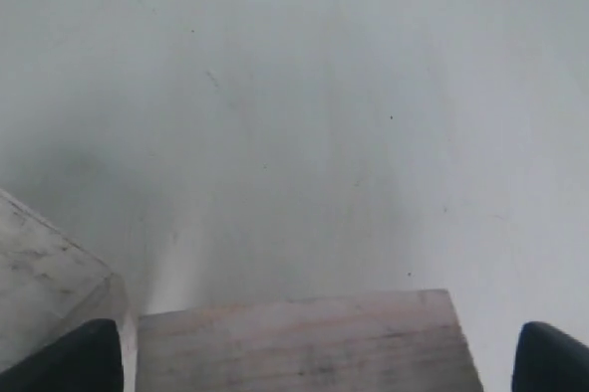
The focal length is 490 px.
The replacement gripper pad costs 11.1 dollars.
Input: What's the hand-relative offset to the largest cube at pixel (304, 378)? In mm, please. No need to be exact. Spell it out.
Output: left: three millimetres, down: one millimetre, back: nine millimetres
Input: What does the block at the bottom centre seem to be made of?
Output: It seems to be made of wood, with grain-like streaks.
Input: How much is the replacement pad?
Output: The replacement gripper pad costs 11.1 dollars.
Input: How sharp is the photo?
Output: The photo is rather soft and slightly blurry.
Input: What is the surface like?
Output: It is a smooth, pale grey-white surface with a few small dark specks.
